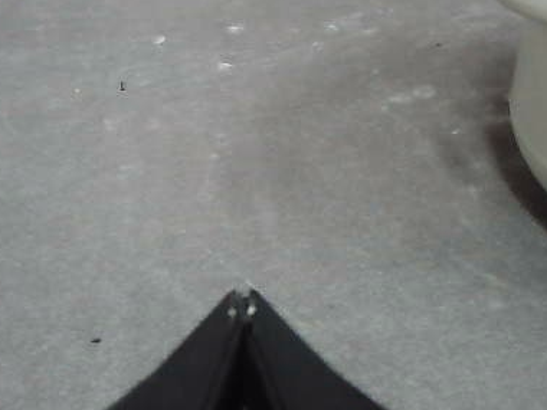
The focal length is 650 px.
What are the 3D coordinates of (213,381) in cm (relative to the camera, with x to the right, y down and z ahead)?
(-0.8, 2.5, 9.3)

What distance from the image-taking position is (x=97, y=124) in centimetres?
42.5

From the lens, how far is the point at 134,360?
0.858 ft

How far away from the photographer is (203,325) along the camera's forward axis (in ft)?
0.373

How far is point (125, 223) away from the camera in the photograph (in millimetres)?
335

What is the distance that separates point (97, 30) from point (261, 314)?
0.505m

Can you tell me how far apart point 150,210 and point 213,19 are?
0.915ft

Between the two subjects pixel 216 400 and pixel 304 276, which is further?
pixel 304 276

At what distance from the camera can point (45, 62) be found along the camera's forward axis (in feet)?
1.701

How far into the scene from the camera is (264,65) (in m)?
0.481

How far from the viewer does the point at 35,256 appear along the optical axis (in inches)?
12.53

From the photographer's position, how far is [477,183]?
13.44 inches

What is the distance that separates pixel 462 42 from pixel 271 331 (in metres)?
0.420

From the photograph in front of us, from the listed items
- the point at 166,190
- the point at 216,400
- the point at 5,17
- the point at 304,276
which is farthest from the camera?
the point at 5,17

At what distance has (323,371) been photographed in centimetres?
9.7

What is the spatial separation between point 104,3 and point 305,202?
15.47 inches

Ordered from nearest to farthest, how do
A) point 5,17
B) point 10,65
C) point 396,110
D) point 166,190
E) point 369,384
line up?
point 369,384 < point 166,190 < point 396,110 < point 10,65 < point 5,17

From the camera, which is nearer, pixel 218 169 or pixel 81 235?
pixel 81 235

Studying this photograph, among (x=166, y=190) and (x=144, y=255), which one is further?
(x=166, y=190)

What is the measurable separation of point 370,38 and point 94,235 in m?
0.281

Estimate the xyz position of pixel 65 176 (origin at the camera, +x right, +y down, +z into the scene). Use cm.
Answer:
(-12.1, -1.7, 37.6)

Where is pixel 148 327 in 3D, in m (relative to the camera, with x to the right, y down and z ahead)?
(-0.053, 0.052, 0.276)

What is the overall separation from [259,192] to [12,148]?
17.2 centimetres
